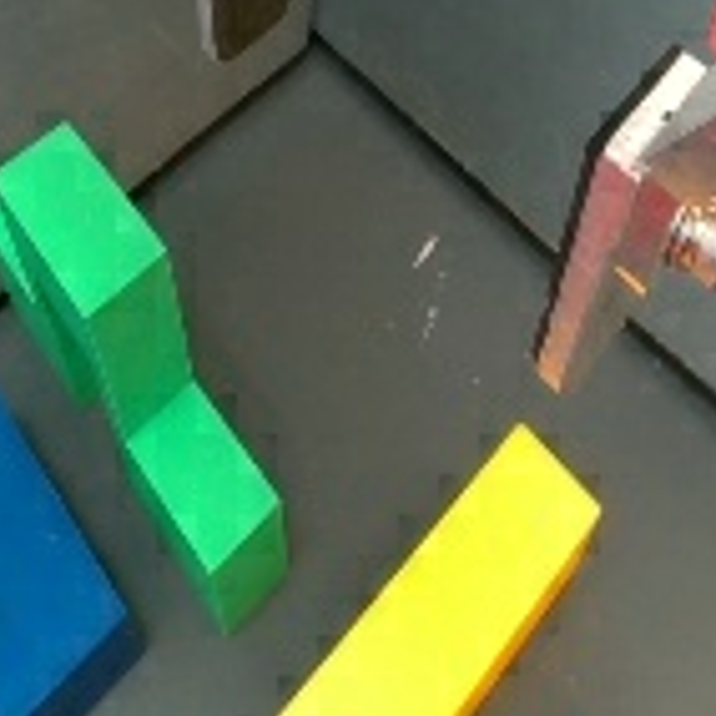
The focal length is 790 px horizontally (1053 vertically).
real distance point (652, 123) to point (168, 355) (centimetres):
19.0
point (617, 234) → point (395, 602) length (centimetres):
16.3
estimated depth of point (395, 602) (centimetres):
26.3
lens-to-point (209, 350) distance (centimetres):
34.9
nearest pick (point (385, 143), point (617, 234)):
point (617, 234)
